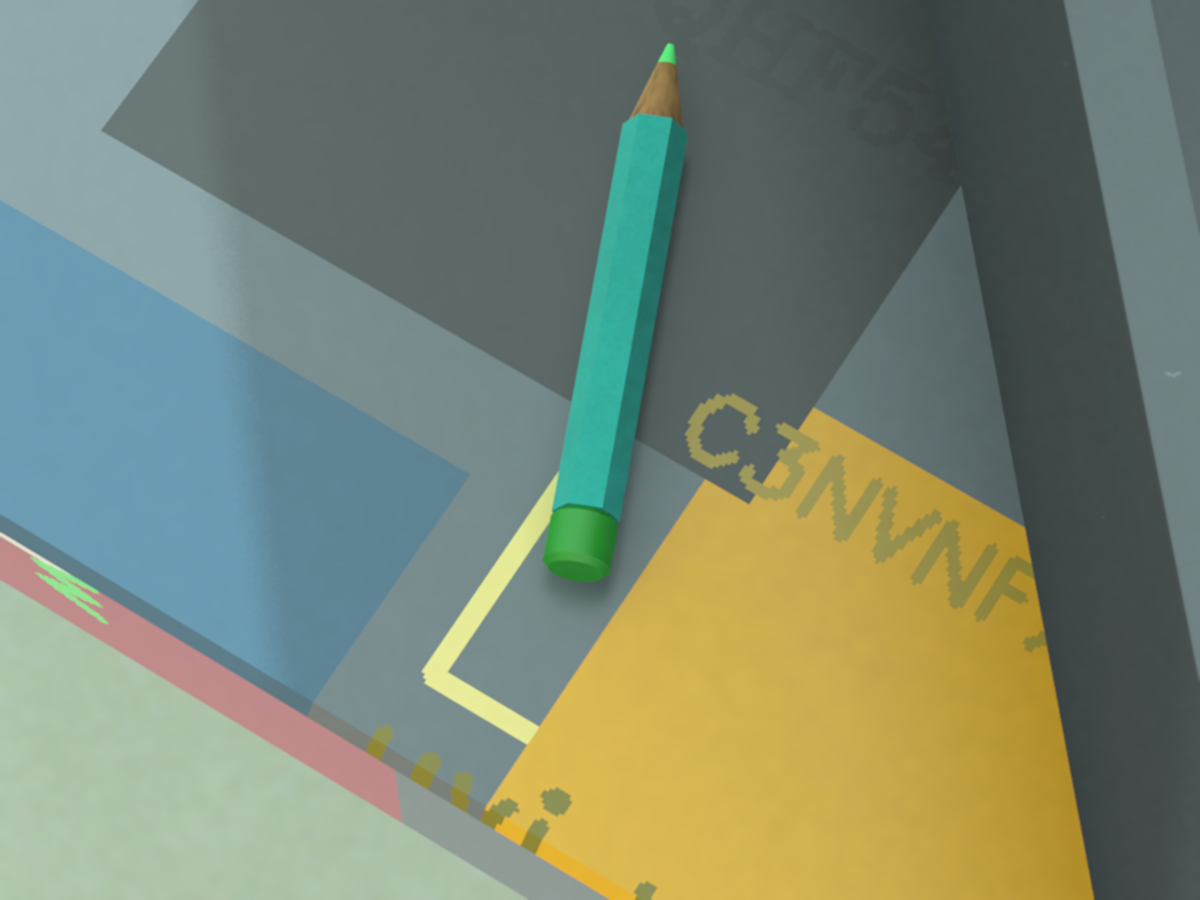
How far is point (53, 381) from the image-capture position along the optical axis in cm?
70.7

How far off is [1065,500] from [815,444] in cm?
6.1

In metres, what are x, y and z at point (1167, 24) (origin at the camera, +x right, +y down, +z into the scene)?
(0.091, -0.068, 0.727)

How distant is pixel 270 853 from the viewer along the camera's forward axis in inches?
52.86

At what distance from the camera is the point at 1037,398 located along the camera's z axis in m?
0.666

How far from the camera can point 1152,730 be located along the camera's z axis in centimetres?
60.0

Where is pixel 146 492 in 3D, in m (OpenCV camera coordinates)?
(-0.070, 0.007, 0.700)

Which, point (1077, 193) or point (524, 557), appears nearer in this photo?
point (1077, 193)

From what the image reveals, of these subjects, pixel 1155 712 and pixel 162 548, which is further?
pixel 162 548

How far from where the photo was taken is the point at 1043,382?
2.159ft

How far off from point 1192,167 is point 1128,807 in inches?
5.13

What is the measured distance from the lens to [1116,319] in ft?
1.926

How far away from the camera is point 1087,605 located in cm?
64.3

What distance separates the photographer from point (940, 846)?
2.222 ft

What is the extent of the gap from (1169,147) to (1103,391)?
0.036 meters

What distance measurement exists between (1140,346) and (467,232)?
0.167 m

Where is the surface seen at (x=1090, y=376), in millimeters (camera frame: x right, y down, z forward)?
(66, -10, 614)

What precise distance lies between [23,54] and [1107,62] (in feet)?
0.689

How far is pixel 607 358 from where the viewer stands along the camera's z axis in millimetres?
697

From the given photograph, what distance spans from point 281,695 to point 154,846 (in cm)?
66.6
